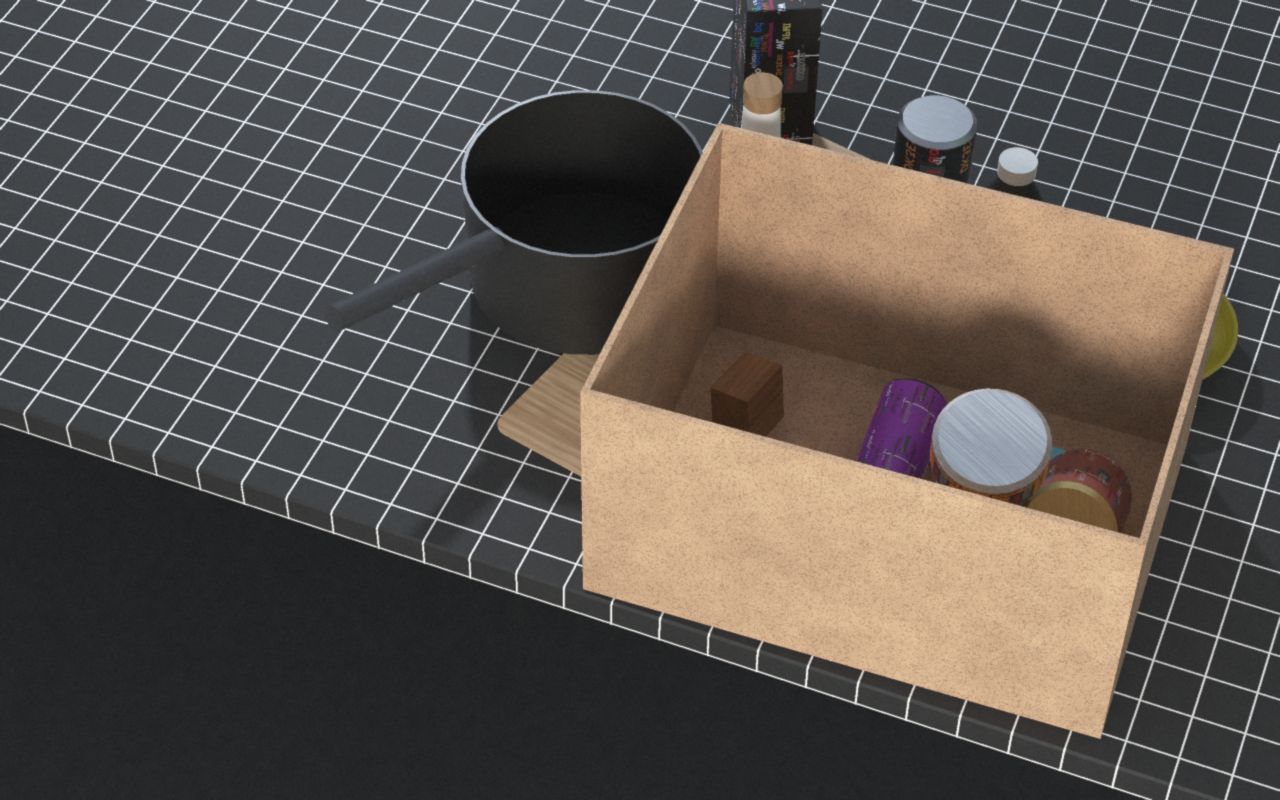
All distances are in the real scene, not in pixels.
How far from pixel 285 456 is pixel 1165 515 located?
691mm

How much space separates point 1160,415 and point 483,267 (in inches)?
21.86

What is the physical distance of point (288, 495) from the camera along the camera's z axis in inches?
80.75

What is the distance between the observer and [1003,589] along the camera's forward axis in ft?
5.96

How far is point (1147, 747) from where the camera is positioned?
189.6 cm

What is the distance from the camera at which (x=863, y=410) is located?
6.919 feet

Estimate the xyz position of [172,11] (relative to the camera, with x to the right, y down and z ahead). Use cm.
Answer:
(-43.6, -36.3, 244.9)

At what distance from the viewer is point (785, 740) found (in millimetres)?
2660

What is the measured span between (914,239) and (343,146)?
570 millimetres

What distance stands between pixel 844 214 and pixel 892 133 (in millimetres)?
331

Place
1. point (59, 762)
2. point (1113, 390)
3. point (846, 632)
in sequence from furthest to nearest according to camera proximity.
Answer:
point (59, 762)
point (1113, 390)
point (846, 632)

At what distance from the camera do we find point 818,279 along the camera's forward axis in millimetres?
2092

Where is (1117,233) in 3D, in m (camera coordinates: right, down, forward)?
(0.355, -0.124, 1.949)

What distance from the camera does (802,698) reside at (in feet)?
8.84

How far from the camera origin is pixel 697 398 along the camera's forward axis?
211.7 centimetres

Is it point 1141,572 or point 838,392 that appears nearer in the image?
point 1141,572

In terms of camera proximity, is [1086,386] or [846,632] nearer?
[846,632]
